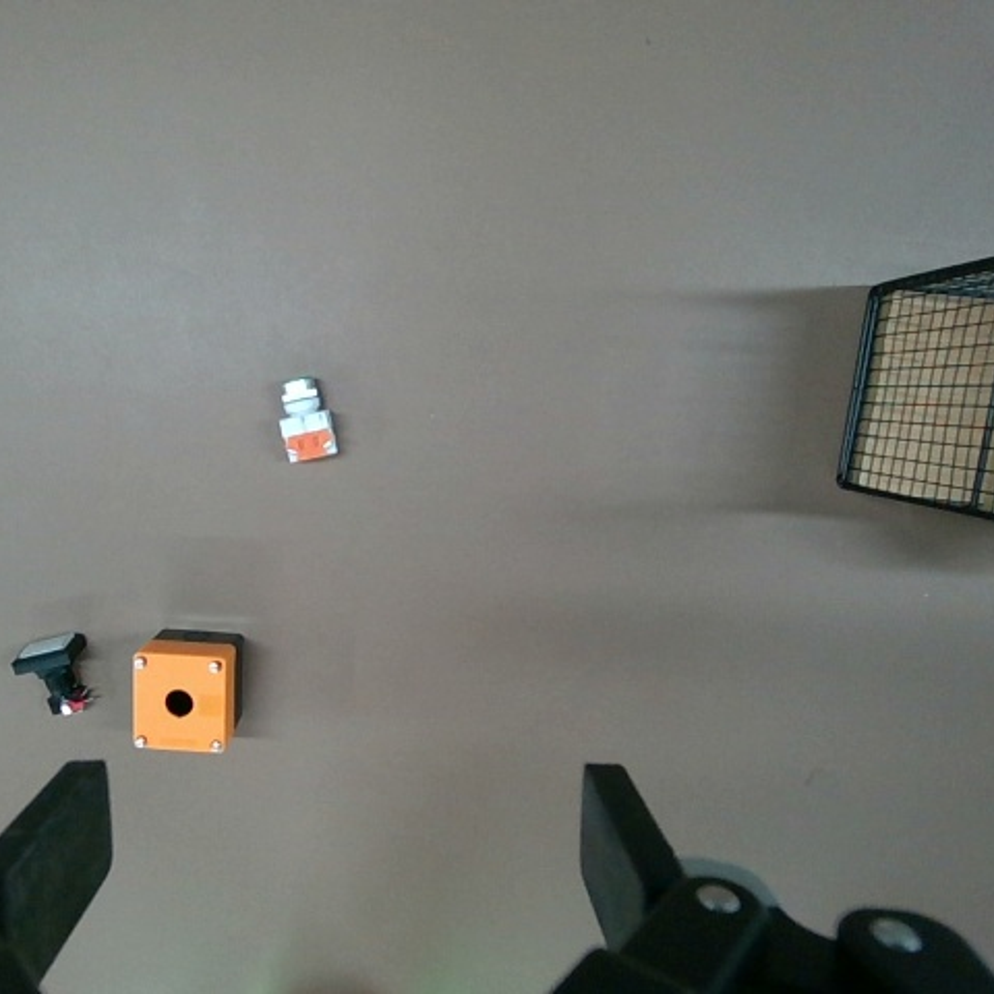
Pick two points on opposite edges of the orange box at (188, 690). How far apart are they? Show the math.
Physical size: about 8.0 cm
Endpoints: (132, 689), (238, 692)
Size in the image = sqrt((238 - 132)^2 + (692 - 689)^2) = 106 px
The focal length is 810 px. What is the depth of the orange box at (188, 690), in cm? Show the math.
Depth = focal length * physical size / size in the image = 810 * 8.0 / 106 = 61.1 cm
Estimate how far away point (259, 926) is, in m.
0.708
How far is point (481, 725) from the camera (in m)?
0.674
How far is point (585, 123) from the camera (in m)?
0.603
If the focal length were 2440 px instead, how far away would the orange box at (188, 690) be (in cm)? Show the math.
Depth = focal length * physical size / size in the image = 2440 * 8.0 / 106 = 184.2 cm
